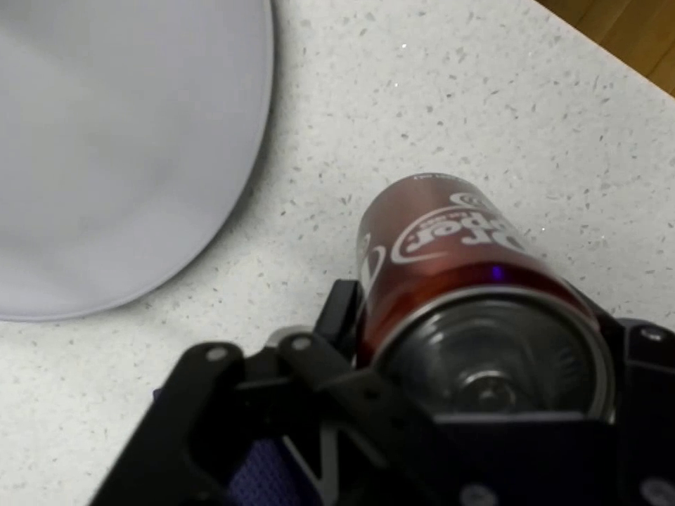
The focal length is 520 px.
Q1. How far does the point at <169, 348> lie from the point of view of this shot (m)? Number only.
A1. 0.28

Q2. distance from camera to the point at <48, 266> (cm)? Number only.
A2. 26

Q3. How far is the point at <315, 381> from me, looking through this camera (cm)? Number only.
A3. 11

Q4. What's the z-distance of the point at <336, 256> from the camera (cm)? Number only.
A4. 25

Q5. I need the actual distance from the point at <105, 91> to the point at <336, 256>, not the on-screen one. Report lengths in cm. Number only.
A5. 13

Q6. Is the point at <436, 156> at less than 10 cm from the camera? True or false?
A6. False.

